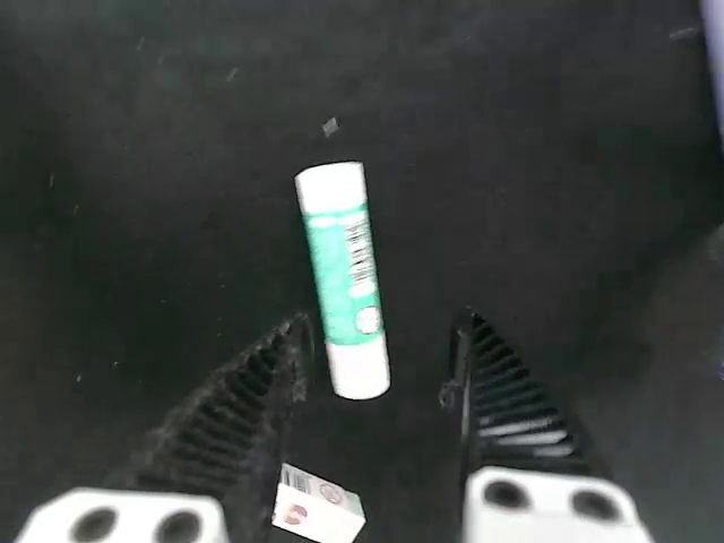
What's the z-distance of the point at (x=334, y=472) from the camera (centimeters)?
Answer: 20.1 cm
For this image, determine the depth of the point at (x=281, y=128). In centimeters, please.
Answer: 16.9 cm
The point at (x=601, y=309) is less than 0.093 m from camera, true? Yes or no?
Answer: no
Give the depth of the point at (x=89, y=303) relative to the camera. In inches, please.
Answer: 6.7 in
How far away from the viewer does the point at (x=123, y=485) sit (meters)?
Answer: 0.080 m
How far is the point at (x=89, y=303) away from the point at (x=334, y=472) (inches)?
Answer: 4.3 in
